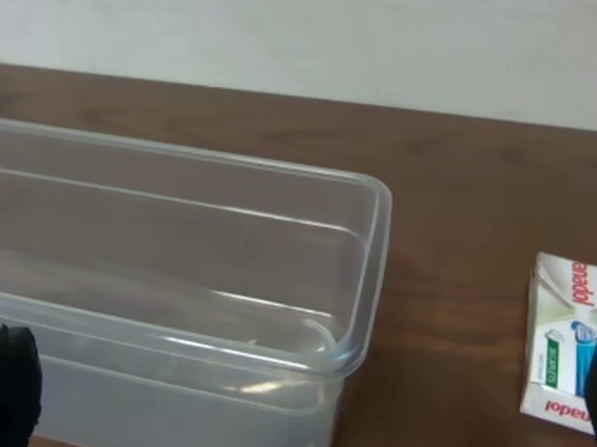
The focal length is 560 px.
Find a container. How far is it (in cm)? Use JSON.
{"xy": [183, 261], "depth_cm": 34.8}
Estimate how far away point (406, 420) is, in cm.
28.0
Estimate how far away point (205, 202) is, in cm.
32.1
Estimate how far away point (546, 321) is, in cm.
30.2
